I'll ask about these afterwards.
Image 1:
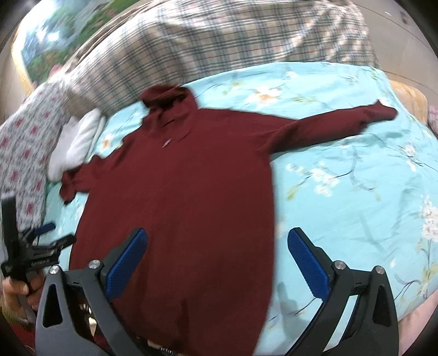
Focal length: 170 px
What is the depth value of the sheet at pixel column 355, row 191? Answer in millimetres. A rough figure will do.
169 mm
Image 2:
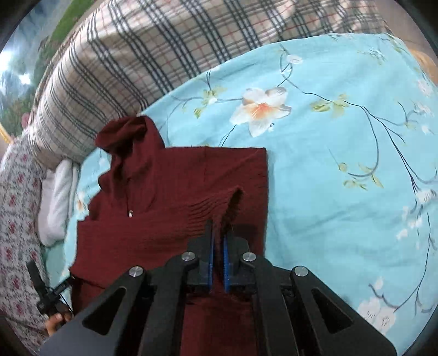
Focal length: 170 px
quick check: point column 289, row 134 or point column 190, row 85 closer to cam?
Point column 289, row 134
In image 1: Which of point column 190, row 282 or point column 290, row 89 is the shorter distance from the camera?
Point column 190, row 282
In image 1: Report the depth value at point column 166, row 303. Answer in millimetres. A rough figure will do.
164 mm
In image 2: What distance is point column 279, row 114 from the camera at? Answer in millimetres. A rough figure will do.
217 mm
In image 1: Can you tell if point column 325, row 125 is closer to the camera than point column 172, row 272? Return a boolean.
False
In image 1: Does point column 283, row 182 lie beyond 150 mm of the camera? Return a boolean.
True
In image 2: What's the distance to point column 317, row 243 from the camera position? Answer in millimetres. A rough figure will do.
118 mm
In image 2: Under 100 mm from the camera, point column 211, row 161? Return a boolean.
False
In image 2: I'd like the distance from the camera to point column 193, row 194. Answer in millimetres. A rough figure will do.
227 mm
